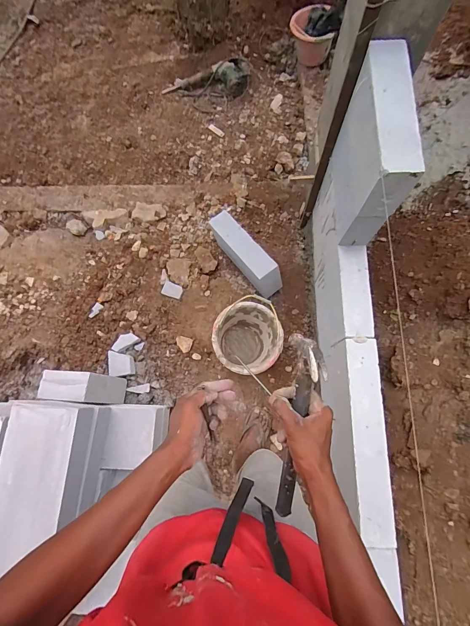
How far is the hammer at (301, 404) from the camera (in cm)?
49.9
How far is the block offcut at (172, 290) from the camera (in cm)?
159.0
